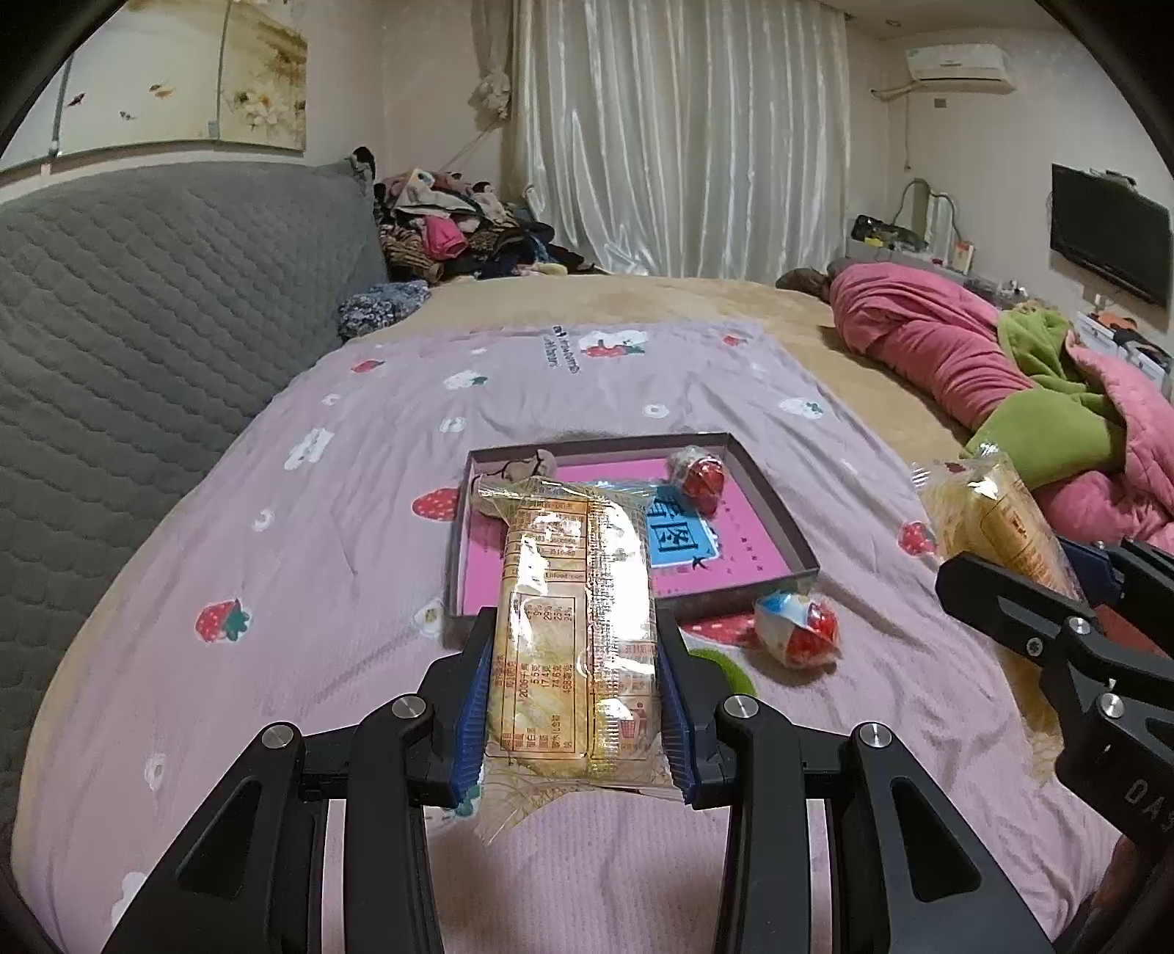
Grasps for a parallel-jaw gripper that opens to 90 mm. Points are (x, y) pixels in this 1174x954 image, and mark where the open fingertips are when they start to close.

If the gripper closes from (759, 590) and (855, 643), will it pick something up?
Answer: No

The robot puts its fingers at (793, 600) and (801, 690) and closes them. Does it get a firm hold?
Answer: Yes

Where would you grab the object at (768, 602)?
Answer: [[745, 608], [842, 668]]

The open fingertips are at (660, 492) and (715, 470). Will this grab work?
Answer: Yes

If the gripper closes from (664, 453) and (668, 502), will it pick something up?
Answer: No

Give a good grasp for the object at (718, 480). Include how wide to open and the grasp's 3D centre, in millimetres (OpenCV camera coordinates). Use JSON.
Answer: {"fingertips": [[651, 482], [733, 484]], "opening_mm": 86, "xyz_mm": [113, -20, 448]}

